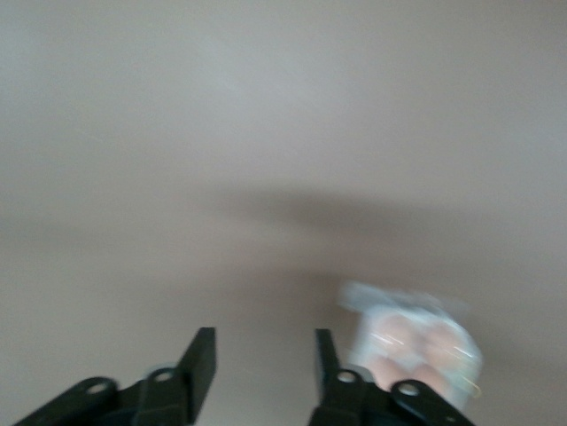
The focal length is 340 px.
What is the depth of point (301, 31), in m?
0.322
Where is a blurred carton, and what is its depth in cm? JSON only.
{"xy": [413, 339], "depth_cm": 34.8}
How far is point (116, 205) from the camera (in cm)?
36.3
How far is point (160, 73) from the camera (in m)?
0.332
